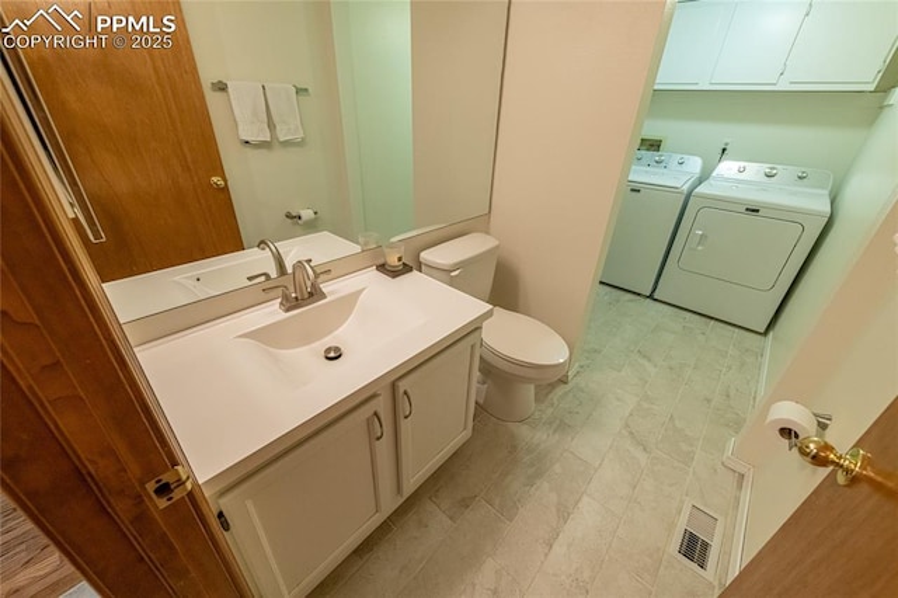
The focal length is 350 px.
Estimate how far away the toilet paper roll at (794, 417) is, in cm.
87.1
